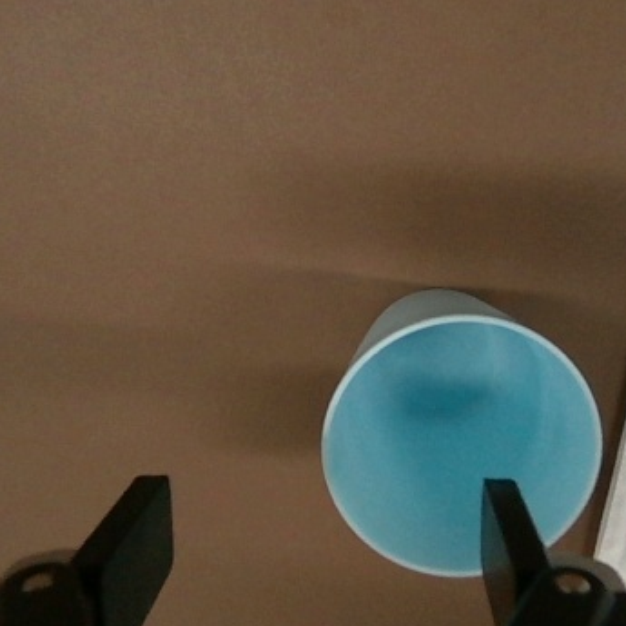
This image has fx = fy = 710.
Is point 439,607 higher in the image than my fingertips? No.
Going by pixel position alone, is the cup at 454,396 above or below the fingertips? In the photo, the cup at 454,396 is above the fingertips.
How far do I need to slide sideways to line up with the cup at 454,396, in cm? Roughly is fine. 4 centimeters to the right, roughly.
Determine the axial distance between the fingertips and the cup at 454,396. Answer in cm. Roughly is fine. About 11 centimeters.
